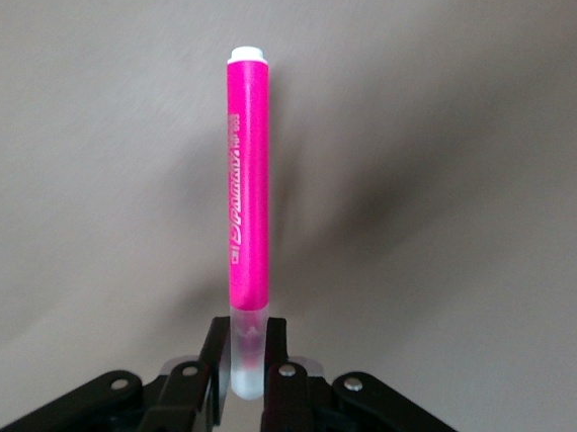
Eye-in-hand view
width of the marker? [cm]

1.4 centimetres

How long would the marker be if I held it up to a ruler? [cm]

13.1 centimetres

